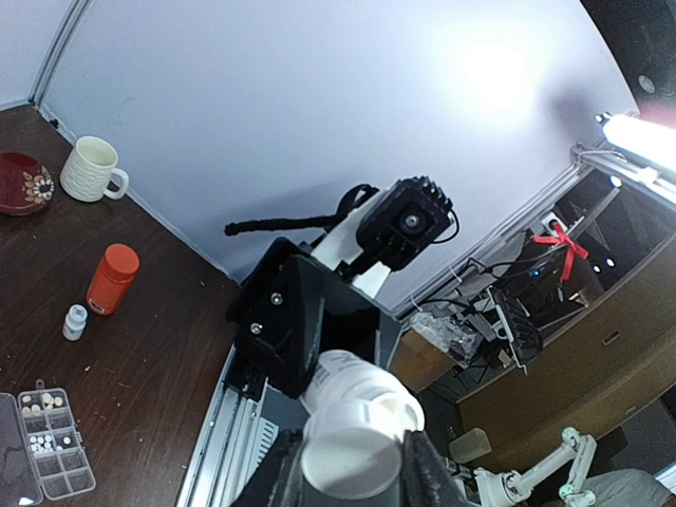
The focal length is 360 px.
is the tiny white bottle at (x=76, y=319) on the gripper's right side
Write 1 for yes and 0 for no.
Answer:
0
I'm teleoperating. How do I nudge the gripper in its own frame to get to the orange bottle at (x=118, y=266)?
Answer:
Left: 0.303 meters; down: 0.081 meters; forward: 0.297 meters
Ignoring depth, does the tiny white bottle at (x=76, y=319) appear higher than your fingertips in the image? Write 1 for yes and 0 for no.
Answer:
1
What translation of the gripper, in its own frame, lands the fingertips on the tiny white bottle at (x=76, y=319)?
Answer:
Left: 0.348 meters; down: 0.125 meters; forward: 0.232 meters
